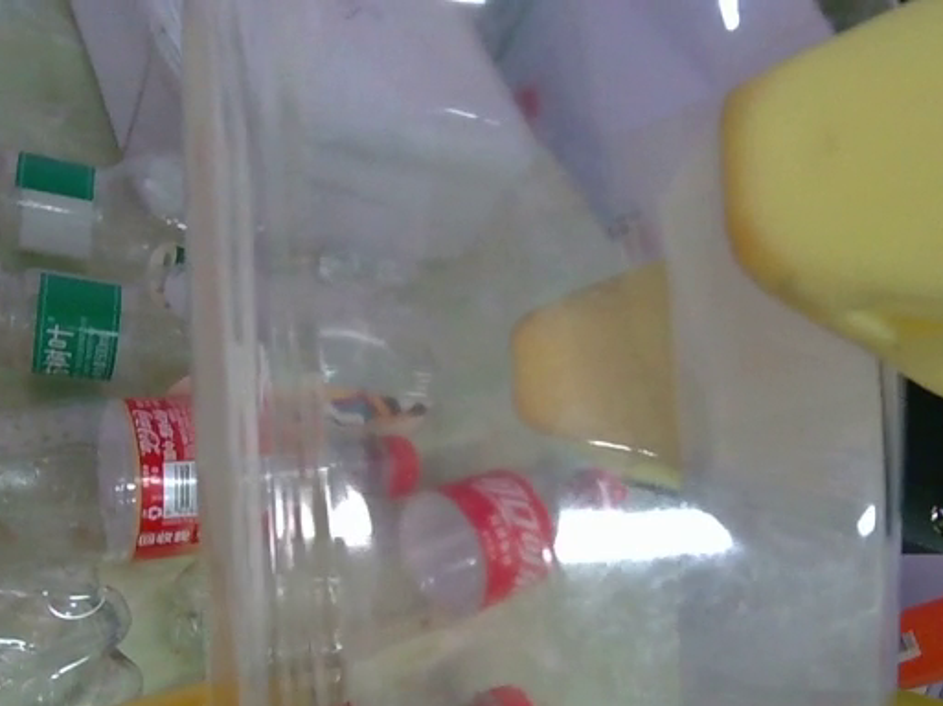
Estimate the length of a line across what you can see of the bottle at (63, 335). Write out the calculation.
Real size ≈ 3.9 cm
Edge pixels: (57, 376), (72, 276)
Apparent size = sqrt((72 - 57)^2 + (376 - 276)^2) = 101 px
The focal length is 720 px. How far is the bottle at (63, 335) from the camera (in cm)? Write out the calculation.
Depth = focal length * real size / apparent size = 720 * 3.9 / 101 = 27.8 cm
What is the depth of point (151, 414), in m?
0.258
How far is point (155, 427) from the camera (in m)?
0.256
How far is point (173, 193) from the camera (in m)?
0.329
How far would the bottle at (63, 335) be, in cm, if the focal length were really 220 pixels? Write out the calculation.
Depth = focal length * real size / apparent size = 220 * 3.9 / 101 = 8.5 cm
